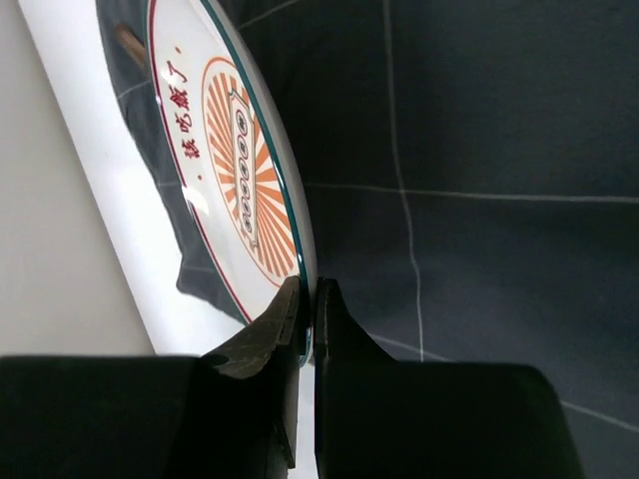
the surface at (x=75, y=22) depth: 40.2 cm
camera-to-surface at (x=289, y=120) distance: 21.1 cm
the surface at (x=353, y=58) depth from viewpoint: 16.6 cm
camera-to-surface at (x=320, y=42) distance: 17.5 cm
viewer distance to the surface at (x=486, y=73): 13.0 cm
